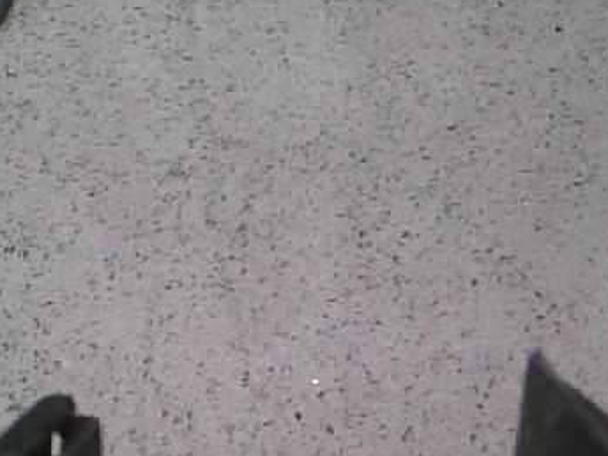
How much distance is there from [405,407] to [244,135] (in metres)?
0.122

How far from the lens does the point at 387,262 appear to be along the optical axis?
11.50 inches

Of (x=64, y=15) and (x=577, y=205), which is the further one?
(x=64, y=15)

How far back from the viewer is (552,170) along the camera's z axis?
314mm

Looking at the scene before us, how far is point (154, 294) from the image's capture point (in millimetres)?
286

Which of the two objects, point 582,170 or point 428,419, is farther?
point 582,170

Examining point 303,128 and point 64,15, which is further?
point 64,15

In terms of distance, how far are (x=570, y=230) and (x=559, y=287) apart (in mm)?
24

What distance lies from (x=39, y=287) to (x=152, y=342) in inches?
1.77

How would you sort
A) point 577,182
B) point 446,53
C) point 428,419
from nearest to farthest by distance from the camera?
point 428,419
point 577,182
point 446,53

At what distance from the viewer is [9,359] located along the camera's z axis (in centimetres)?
27.2

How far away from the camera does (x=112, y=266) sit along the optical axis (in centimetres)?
29.2

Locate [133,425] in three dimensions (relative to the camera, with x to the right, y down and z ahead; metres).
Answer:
(-0.051, 0.058, 0.259)

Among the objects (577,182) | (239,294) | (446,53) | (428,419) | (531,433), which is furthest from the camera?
(446,53)

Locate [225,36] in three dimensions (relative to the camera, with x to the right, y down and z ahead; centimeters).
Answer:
(-3.3, -8.0, 35.9)

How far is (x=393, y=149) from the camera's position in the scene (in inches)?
12.65

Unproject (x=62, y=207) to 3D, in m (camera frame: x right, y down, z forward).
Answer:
(-0.086, -0.007, 0.307)

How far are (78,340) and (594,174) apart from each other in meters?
0.187

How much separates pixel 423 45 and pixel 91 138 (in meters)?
0.138

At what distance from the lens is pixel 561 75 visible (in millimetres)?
343

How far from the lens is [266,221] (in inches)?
11.91

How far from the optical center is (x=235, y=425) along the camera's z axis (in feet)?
0.848

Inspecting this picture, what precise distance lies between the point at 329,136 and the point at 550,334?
10.8 cm
